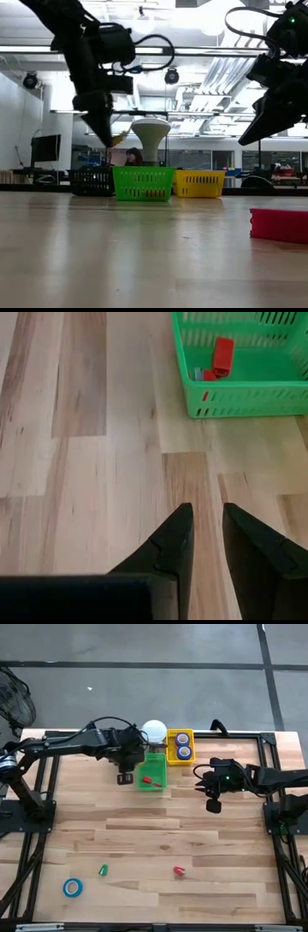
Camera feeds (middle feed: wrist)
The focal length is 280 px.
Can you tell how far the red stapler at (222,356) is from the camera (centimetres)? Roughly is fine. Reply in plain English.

27 centimeters or so.

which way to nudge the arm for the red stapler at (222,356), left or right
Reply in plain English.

Right, no doubt.

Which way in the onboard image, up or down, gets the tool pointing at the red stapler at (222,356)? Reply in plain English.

I'd say up.

